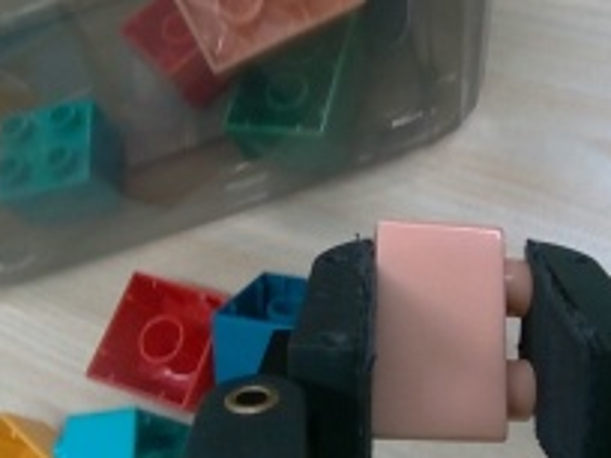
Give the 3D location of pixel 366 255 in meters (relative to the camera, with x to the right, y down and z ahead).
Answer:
(0.010, 0.004, 0.101)

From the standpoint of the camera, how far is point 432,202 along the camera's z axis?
0.20 metres

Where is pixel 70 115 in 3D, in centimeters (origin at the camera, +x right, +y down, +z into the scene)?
(-5.1, -2.5, 15.1)

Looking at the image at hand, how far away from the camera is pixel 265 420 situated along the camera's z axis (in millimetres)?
68

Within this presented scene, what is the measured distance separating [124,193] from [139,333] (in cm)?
4.0

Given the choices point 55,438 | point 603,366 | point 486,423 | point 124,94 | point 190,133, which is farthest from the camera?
point 55,438

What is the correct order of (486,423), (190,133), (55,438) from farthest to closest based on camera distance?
(55,438)
(190,133)
(486,423)

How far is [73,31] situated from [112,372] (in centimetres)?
9.4

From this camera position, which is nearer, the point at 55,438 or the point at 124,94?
the point at 124,94

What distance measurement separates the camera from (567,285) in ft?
0.28

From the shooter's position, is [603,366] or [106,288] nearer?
[603,366]

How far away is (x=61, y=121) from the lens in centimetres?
15.2

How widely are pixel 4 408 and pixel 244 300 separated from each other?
0.289 ft

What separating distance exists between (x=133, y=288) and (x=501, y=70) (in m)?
0.14

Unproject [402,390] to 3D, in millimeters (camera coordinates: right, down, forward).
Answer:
(14, 24, 94)

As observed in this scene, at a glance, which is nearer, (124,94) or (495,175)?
(124,94)

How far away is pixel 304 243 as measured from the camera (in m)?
0.21

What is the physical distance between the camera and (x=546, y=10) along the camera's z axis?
0.22 m

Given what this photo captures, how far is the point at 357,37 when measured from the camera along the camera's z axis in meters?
0.15

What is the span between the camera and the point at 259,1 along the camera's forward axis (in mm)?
134

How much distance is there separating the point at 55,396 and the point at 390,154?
0.13 metres

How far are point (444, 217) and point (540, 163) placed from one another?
0.04 m

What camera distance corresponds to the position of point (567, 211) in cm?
18.8
